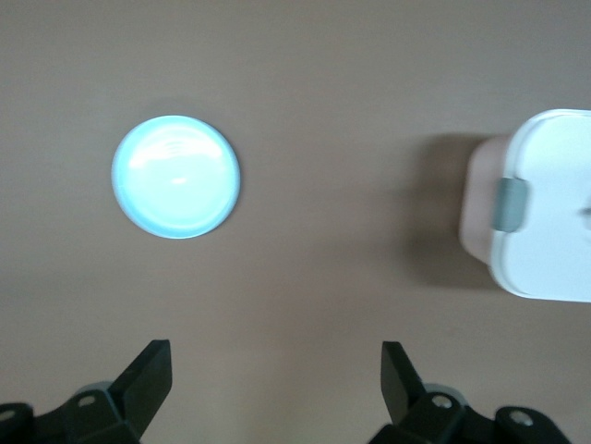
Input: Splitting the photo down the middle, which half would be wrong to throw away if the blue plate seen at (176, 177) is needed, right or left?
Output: Left
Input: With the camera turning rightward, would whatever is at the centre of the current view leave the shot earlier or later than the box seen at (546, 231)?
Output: Earlier
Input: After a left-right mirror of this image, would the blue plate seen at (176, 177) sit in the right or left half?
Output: Right
